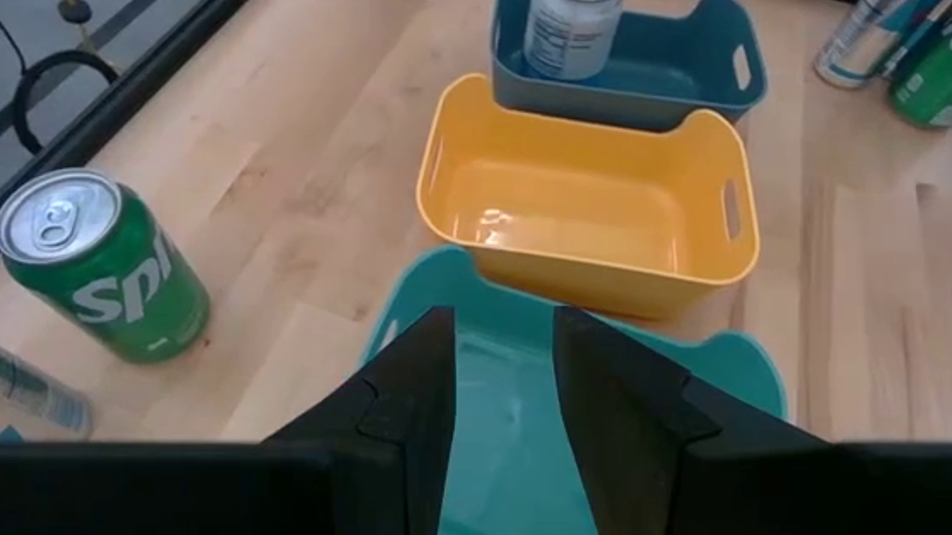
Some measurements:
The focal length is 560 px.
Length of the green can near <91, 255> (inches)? 5.0 inches.
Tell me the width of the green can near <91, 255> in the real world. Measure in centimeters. 6.3 centimeters.
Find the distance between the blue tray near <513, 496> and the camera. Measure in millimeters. 318 millimeters.
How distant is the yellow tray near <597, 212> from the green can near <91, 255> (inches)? 13.0 inches.
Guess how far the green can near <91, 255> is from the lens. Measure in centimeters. 25.5 centimeters.
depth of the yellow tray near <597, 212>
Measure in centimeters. 43.4 centimeters.
